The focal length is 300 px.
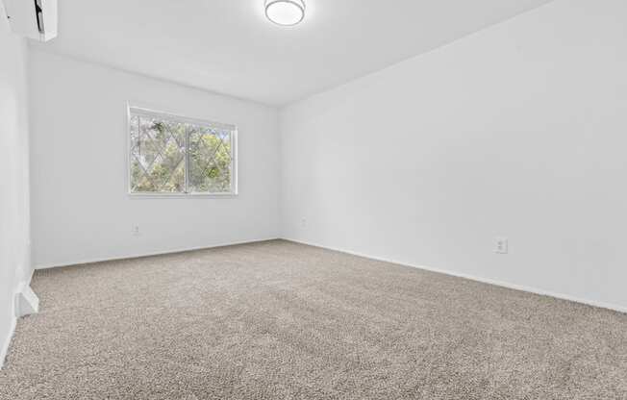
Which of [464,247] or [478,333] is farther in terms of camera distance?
[464,247]

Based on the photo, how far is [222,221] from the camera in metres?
4.29

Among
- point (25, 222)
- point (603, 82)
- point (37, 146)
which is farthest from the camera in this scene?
point (37, 146)

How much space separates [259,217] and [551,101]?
374cm

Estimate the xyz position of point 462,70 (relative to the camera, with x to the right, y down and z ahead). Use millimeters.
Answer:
(1341, -1168, 2701)

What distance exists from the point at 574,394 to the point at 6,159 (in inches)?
110

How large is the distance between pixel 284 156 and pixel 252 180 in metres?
0.65

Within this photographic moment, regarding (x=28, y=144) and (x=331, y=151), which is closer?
(x=28, y=144)

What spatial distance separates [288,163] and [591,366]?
3.99 m

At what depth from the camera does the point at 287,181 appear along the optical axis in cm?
477

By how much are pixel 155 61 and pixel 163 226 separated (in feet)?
6.24

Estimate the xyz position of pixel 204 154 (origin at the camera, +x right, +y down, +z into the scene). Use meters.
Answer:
(-1.53, -0.64, 4.20)

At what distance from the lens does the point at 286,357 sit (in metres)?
1.37

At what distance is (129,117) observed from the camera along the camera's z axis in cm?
349

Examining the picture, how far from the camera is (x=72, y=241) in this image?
123 inches

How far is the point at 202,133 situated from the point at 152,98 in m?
0.74

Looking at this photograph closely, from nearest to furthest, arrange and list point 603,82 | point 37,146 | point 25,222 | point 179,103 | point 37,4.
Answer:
point 37,4
point 603,82
point 25,222
point 37,146
point 179,103

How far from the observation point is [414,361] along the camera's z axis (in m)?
1.34

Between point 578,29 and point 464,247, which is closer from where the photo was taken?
point 578,29

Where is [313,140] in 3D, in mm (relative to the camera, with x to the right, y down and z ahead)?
(-7, -849, 4293)

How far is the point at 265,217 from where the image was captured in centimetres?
478

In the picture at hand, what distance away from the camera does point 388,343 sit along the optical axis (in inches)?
58.9

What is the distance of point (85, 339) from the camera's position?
1.53 m
